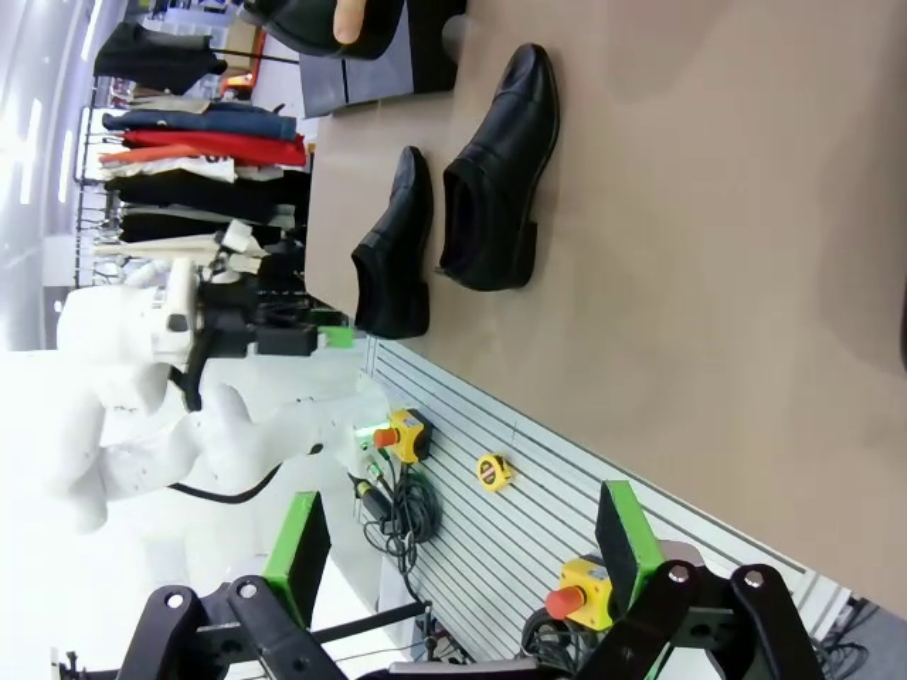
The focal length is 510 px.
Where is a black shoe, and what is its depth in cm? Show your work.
Position in the image: (391, 310)
Edges: (388, 337), (394, 177)
Size in the image = sqrt((394 - 388)^2 + (337 - 177)^2) = 160 px
True size: about 23.0 cm
Distance = focal length * true size / size in the image = 510 * 23.0 / 160 = 73.3 cm
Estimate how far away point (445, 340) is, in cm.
68.6
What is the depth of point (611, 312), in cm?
46.3
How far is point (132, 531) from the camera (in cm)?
170.3
